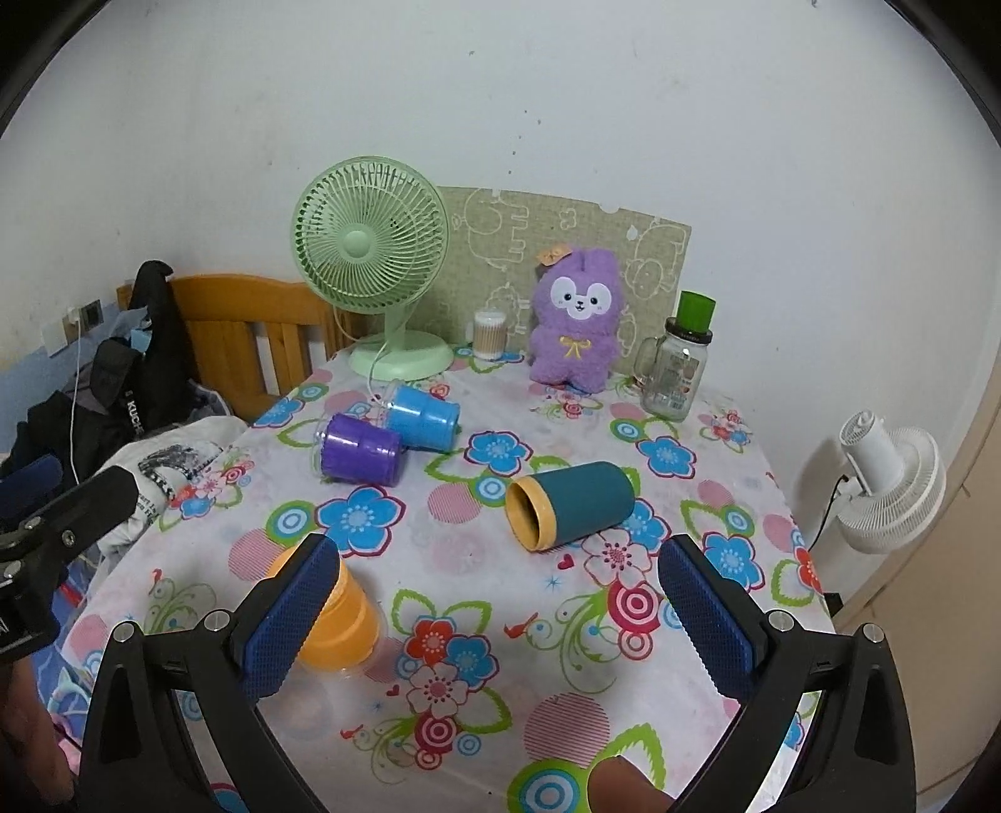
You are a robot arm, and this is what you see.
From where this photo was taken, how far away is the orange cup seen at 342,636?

20.2 cm.

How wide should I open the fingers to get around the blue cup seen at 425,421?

8.2 cm.

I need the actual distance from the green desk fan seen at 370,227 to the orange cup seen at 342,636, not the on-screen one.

42.0 cm.

